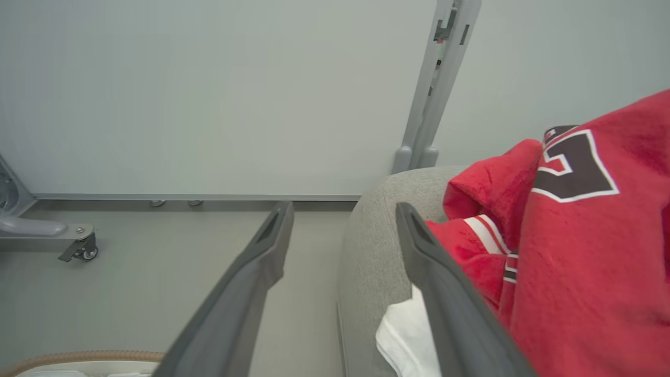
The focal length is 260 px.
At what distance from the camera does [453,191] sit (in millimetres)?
233

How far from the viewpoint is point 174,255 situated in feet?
1.997

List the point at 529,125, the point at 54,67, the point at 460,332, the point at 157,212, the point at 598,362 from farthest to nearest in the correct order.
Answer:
1. the point at 157,212
2. the point at 529,125
3. the point at 54,67
4. the point at 598,362
5. the point at 460,332

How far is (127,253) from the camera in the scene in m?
0.601

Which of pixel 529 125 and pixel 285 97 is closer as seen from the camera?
pixel 285 97

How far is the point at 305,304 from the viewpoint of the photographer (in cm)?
54.2

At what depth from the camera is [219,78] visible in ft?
1.624

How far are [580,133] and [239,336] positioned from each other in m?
0.204

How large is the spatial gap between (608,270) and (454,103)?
531 mm

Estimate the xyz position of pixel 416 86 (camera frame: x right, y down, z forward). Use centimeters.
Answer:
(17.3, -21.8, 54.0)

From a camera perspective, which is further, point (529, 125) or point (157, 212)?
point (157, 212)

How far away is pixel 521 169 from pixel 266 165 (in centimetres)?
53.4

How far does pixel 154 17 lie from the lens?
422mm

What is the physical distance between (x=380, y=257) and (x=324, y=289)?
0.335 meters

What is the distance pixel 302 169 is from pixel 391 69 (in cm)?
30.3

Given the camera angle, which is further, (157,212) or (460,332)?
(157,212)

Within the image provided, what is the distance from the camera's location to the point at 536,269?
0.127 m

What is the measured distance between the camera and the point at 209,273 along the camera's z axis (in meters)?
0.580

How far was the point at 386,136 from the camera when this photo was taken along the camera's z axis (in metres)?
0.606

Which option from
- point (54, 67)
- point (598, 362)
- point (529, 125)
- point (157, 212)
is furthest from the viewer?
point (157, 212)

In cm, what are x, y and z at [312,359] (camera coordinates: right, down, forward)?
(-4.1, 31.0, 46.2)

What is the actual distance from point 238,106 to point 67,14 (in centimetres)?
31.3

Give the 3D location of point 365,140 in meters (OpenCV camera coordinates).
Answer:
(0.072, -0.114, 0.609)
